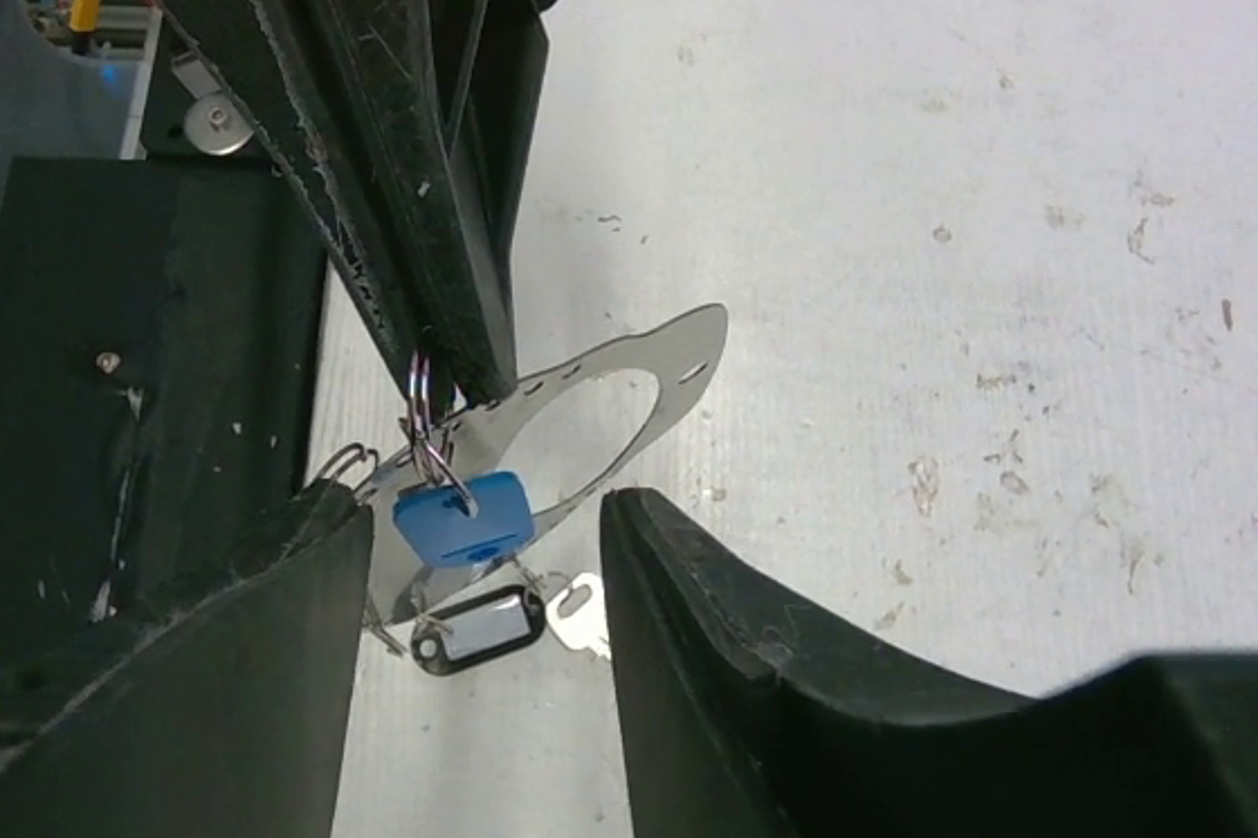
Question: Length of the blue key at pixel [457, 540]?
Answer: 21 millimetres

Question: Need depth of the blue key at pixel [457, 540] from the camera.
Answer: 156 millimetres

